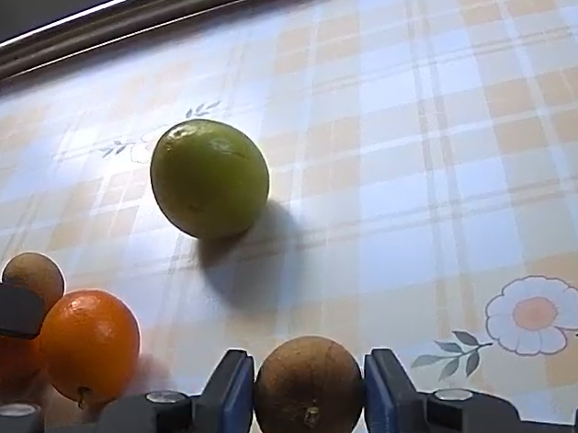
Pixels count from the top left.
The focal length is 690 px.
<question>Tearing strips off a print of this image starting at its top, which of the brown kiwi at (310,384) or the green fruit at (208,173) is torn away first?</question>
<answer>the green fruit</answer>
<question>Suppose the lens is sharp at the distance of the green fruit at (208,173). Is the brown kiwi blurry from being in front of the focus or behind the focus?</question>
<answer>in front of the focus</answer>
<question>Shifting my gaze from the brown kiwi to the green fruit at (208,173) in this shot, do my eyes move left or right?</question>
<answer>left</answer>
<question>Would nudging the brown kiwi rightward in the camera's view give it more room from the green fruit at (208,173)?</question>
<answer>yes</answer>
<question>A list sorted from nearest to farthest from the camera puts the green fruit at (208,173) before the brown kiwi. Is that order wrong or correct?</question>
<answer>wrong</answer>
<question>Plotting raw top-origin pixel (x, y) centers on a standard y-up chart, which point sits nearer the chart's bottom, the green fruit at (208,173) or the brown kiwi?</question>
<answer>the green fruit</answer>
